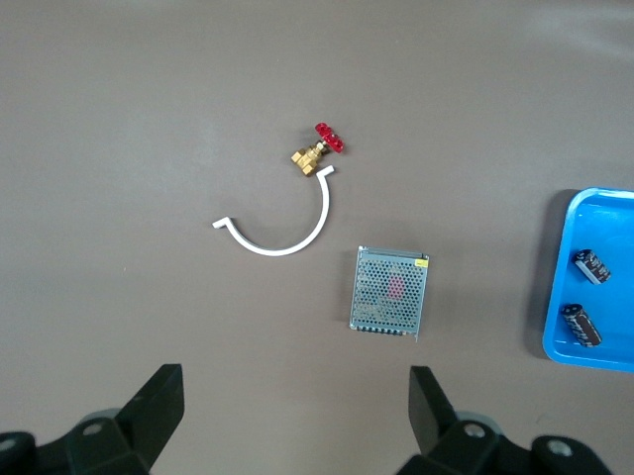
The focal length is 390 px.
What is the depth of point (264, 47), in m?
0.565
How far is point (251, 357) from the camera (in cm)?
61.7
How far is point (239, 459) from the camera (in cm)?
63.8
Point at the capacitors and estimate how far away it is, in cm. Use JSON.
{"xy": [595, 265], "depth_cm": 55.1}
